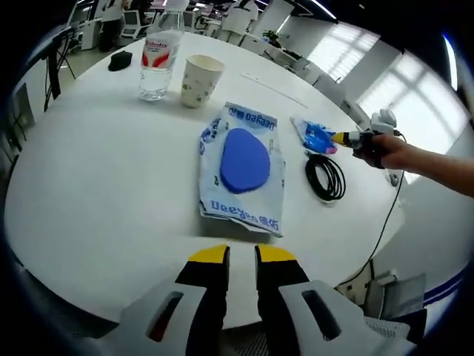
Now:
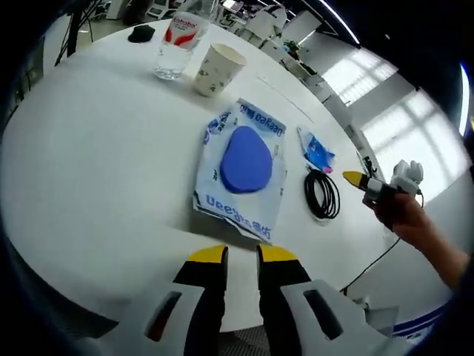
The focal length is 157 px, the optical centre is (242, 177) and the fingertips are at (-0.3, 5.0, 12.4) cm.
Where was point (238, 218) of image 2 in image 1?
[244, 216]
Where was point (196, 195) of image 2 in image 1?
[201, 203]
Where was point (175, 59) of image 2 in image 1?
[157, 80]
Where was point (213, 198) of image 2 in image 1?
[217, 202]
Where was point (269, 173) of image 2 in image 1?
[267, 168]
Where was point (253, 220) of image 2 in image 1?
[259, 215]
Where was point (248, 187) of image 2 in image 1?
[249, 185]
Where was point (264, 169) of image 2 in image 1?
[262, 165]
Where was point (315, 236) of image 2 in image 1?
[324, 220]
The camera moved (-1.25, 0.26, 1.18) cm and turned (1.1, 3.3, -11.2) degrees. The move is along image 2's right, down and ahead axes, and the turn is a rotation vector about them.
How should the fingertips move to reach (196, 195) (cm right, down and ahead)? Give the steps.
In image 1: (201, 203)
Lens distortion: small
With the camera's turn undone = (201, 203) rotated by (-1.1, -3.3, 11.2) degrees = (186, 197)
Parallax in x = 186 - 196 = -10 px
Pixels from centre = 186 - 242 = -56 px
Depth = (focal length · move right - pixels from centre · move ahead) / parallax = (157 · (-1.25) - (-56) · 1.18) / (-10) = (-196.25 - (-66.08)) / (-10) = -130.17 / (-10) = 13.0 cm
Right of the camera = (x - centre x) · depth / focal length = (196 - 242) · 13.0 / 157 = -3.8 cm
Down from the camera = (y - centre y) · depth / focal length = (195 - 177) · 13.0 / 157 = 1.5 cm
Offset = (right, down, depth) - fingertips = (-3.8, 1.5, 13.0) - (-0.3, 5.0, 12.4) = (-3.5, -3.5, 0.6) cm
Between the fingers? no
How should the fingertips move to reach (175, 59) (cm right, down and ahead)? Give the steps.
In image 1: (157, 80)
Lens distortion: too large to triangulate
Estimated depth ≈ 16.5 cm
Right of the camera ≈ -9.7 cm
Down from the camera ≈ -17.1 cm
Offset = (right, down, depth) - fingertips = (-9.7, -17.1, 16.5) - (-0.3, 5.0, 12.4) = (-9.4, -22.1, 4.1) cm
Between the fingers? no
